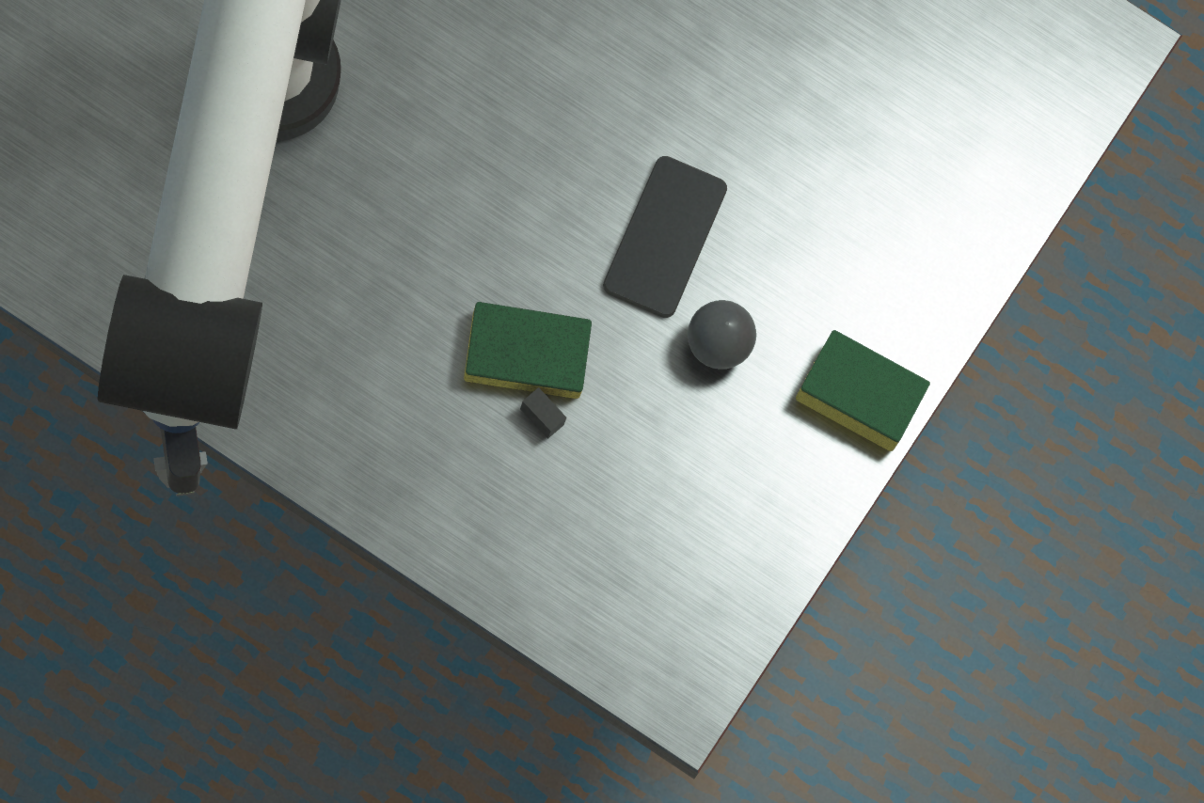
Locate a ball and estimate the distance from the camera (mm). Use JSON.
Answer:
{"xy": [721, 334], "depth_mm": 3676}

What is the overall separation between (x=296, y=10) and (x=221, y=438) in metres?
0.686

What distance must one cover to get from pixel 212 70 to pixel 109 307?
0.682 m

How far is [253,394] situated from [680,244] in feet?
1.457

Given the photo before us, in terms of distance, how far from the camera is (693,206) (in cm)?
377.3

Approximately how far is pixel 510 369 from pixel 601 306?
122mm

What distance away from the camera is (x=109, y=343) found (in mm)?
2970

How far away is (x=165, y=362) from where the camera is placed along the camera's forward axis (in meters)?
2.973

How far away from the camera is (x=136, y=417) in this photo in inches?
177.38

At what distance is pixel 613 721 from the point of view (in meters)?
3.631

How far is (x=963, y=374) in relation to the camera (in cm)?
464.9

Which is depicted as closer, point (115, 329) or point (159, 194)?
point (115, 329)

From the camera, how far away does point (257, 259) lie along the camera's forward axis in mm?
3710

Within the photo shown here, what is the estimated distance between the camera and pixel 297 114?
372.3cm

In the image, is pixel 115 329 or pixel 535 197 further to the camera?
pixel 535 197

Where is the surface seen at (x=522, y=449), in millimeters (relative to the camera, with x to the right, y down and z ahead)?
(-76, 46, 3685)

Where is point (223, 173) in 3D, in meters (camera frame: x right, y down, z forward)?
(-0.297, -0.179, 3.016)
